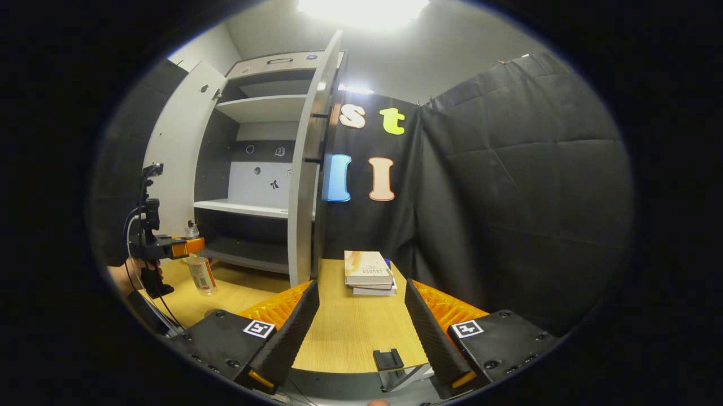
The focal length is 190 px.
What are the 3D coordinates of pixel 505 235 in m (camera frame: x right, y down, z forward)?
(0.597, 0.137, 0.564)

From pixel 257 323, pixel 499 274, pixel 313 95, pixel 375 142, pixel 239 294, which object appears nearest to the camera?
pixel 257 323

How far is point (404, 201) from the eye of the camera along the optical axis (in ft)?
3.807

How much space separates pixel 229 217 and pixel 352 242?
709 mm

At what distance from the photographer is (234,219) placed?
0.732 metres

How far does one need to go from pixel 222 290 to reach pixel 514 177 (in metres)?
1.245

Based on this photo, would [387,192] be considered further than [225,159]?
Yes

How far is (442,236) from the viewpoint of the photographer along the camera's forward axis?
0.912m

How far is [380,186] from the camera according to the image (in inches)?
42.87

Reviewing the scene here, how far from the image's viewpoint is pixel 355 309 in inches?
20.33

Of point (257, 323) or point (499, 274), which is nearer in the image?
point (257, 323)

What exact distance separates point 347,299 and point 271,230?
510 mm

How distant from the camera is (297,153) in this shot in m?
0.261

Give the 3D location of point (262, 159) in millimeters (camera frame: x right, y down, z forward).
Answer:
(-499, -271, 771)

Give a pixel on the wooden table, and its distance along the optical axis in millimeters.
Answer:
[344, 333], 392 millimeters

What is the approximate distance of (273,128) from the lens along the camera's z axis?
0.761 meters

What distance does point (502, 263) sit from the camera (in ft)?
1.821

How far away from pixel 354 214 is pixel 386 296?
55.8cm

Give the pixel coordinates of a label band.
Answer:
[202,273]
